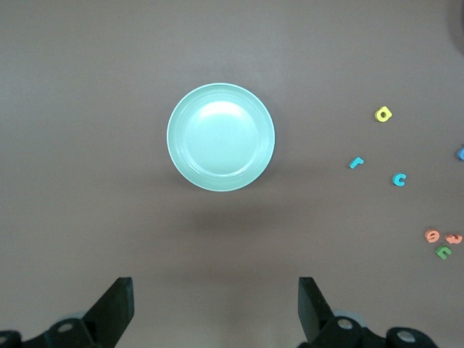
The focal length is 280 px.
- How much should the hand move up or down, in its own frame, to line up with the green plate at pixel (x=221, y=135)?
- 10.7 centimetres up.
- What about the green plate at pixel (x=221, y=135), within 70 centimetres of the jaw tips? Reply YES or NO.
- YES.
